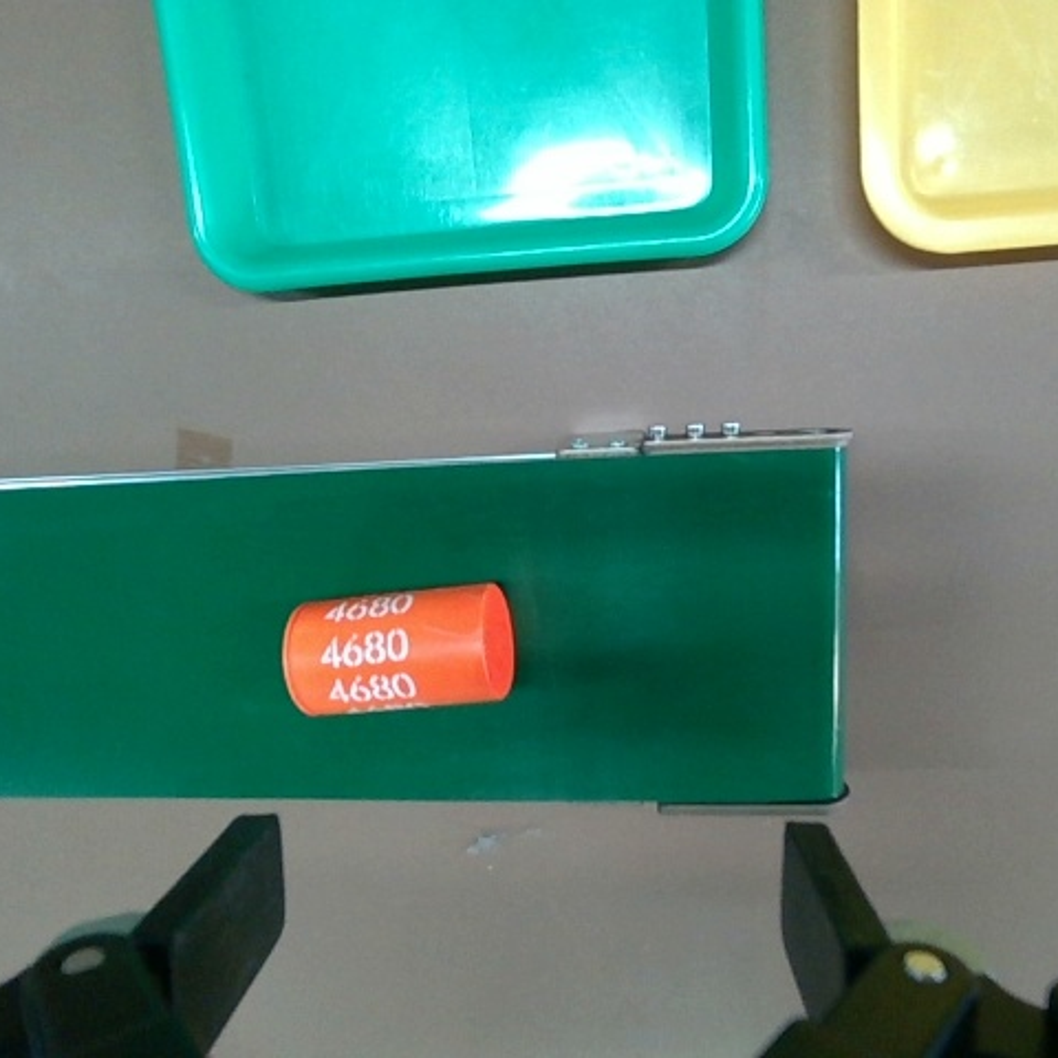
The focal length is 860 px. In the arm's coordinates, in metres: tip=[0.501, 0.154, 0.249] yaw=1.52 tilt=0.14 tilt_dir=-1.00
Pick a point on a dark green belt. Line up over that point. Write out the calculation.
Dark green belt: pixel (109, 640)
Going straight down, the gripper lands at: (619, 589)
Error right in the picture: about -0.226 m
Error up in the picture: about -0.029 m
Picture right, in the arm's axes = (cos(yaw), sin(yaw)) = (cos(1.52), sin(1.52)) = (0.051, 0.999)
Picture up, in the arm's axes = (-sin(yaw), cos(yaw)) = (-0.999, 0.051)
Move = error right * picture right + error up * picture up = -0.226 * (0.051, 0.999) + (-0.029) * (-0.999, 0.051) = (0.017, -0.227) m
Goal = tip + move = (0.501, 0.154) + (0.017, -0.227) = (0.518, -0.073) m
Distance to move = sqrt(0.017^2 + (-0.227)^2) = 0.228 m
Lined up before moving (within 0.02 m)? 0.228 >= 0.02, so no
